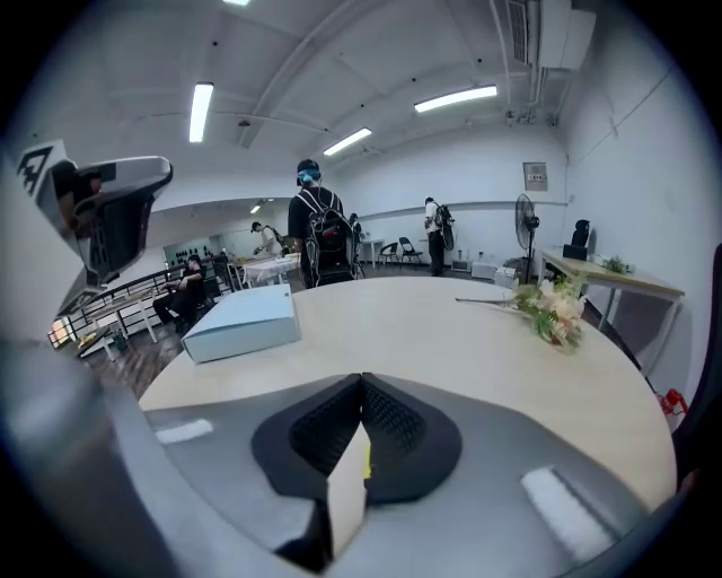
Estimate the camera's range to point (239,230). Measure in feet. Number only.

19.4

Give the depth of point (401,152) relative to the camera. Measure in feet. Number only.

11.8

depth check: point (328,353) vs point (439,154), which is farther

point (439,154)

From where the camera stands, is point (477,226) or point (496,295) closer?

point (496,295)

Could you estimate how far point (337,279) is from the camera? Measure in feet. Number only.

3.9

